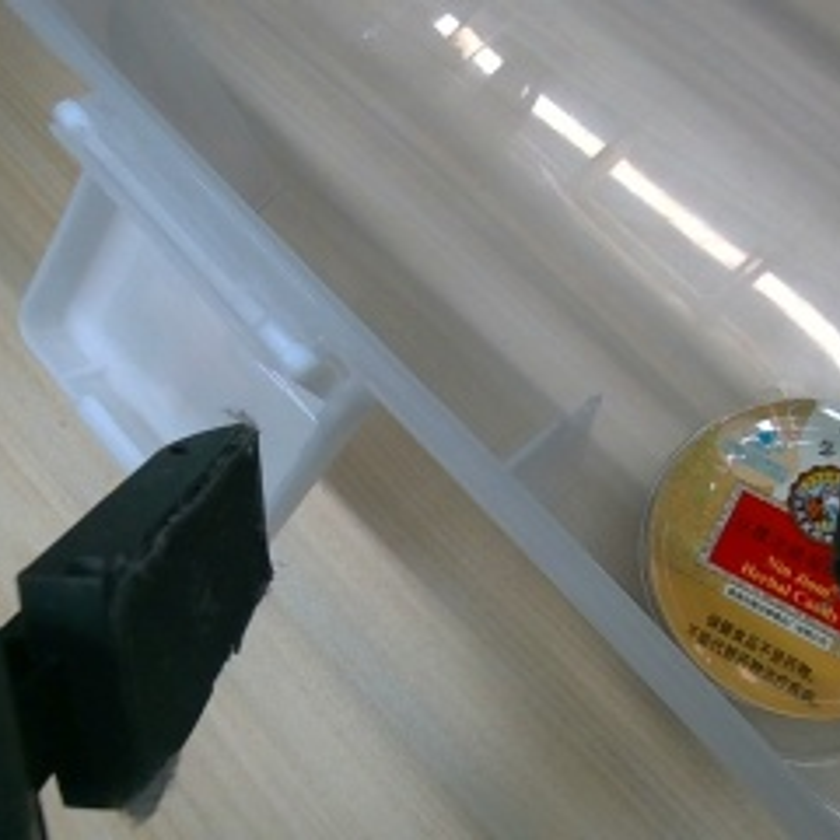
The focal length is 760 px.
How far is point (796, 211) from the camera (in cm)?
21.0
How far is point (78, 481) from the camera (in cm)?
20.9
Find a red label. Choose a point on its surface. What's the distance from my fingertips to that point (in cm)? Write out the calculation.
Where the fingertips would meet: pixel (545, 463), depth ~ 11.2 cm
Red label: pixel (768, 551), depth ~ 16.3 cm
Ahead = object depth - fingertip depth = 16.3 - 11.2 = 5.1 cm
Right of the fingertips ~ 5.2 cm
Down from the fingertips ~ 2.2 cm
Straight-line distance = sqrt(ahead**2 + right**2 + down**2) = sqrt(5.1**2 + 5.2**2 + 2.2**2) = 7.6 cm
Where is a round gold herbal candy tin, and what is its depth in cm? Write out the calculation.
Position in the image: (761, 621)
Edge pixels: (738, 415), (789, 715)
Size in the image = sqrt((789 - 738)**2 + (715 - 415)**2) = 304 px
True size ~ 6.4 cm
Distance = focal length * true size / size in the image = 760 * 6.4 / 304 = 16.0 cm
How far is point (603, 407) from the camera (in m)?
0.20
